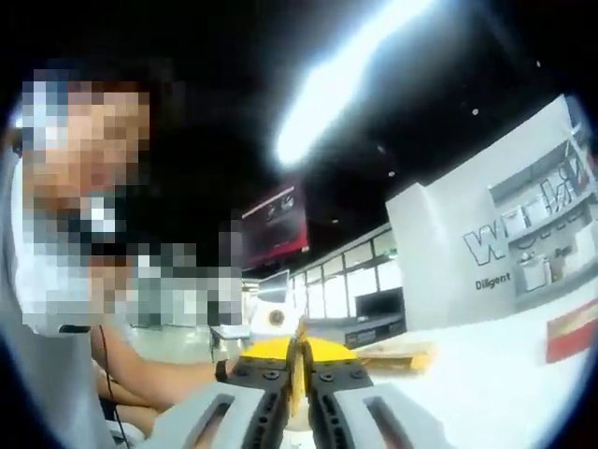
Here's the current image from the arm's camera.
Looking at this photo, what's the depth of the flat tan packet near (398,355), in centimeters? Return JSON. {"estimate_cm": 40}
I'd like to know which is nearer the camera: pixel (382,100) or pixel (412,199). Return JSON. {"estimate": "pixel (382,100)"}
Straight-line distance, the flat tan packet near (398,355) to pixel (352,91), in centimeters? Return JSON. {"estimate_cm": 218}
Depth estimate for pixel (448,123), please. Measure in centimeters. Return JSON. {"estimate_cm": 166}
